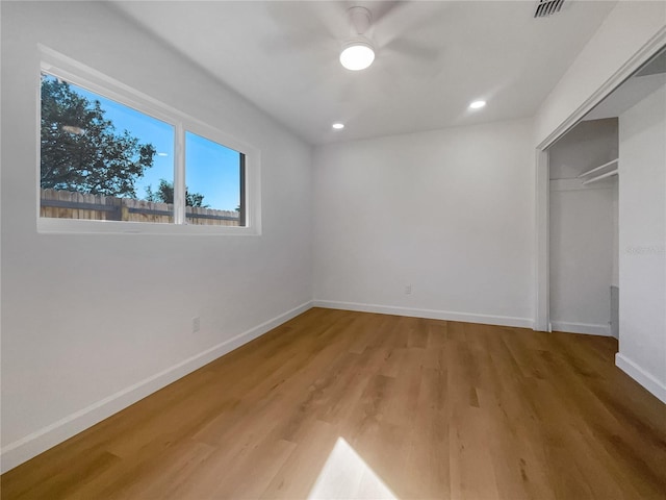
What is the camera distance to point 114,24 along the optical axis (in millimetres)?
1714

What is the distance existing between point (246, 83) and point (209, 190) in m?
1.09

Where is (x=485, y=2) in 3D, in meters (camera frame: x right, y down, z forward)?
(0.95, -1.55, 1.63)

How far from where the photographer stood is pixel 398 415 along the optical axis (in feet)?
5.64

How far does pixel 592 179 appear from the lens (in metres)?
2.84

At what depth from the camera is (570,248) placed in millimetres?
3152

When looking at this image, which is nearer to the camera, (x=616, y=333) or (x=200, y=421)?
(x=200, y=421)

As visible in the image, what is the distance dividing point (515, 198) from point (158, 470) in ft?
13.7

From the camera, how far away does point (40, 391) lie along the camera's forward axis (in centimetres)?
139

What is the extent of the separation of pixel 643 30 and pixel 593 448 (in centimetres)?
228

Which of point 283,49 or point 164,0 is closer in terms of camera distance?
point 164,0

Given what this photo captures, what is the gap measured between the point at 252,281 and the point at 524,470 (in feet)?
8.62

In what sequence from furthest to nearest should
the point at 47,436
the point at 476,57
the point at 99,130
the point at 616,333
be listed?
the point at 616,333
the point at 476,57
the point at 99,130
the point at 47,436

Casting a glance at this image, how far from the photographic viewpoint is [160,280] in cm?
200

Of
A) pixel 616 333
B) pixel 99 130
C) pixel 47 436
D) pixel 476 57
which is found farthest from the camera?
pixel 616 333

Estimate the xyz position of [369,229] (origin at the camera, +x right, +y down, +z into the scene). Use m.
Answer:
(0.57, -0.31, 4.02)

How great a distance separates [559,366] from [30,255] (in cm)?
388

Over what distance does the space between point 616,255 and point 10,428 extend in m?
5.18

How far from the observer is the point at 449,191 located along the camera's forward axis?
3.61 meters

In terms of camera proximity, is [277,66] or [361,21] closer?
[361,21]

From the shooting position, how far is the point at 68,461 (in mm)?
1352

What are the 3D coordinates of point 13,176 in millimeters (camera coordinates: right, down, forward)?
(-1591, -365, 1293)

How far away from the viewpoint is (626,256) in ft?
7.38
